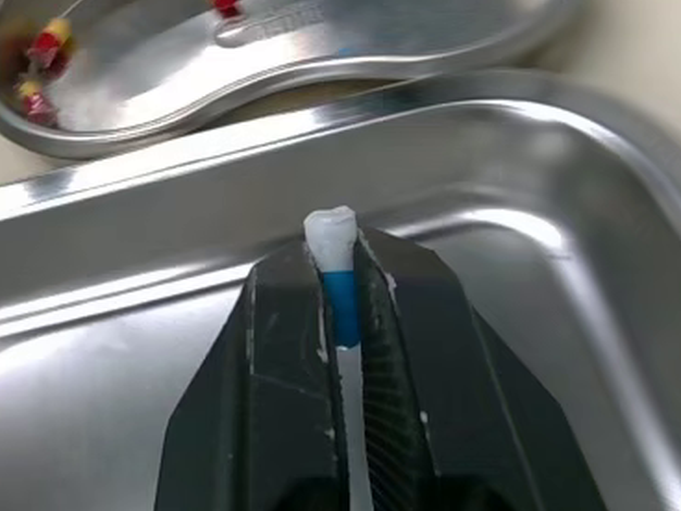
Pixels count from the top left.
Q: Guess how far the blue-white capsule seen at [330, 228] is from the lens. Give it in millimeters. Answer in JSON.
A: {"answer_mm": 98}
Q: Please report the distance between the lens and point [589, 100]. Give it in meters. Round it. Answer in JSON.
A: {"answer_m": 0.17}
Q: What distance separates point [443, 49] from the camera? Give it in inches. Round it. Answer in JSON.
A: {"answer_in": 9}
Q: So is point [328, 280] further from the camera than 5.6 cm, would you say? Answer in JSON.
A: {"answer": true}
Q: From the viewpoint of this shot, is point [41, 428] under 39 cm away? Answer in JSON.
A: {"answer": true}
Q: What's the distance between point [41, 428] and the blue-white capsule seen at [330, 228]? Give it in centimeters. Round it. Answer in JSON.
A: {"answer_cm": 11}
